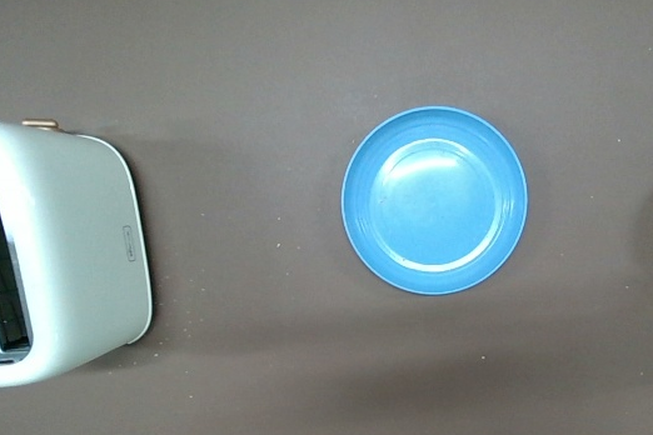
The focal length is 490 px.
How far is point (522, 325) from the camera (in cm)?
56.6
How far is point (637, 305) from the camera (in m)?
0.56
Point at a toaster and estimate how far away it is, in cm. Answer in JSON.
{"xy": [74, 301], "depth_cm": 41.8}
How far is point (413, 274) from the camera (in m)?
0.54
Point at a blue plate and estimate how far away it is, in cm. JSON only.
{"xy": [435, 193], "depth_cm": 53.1}
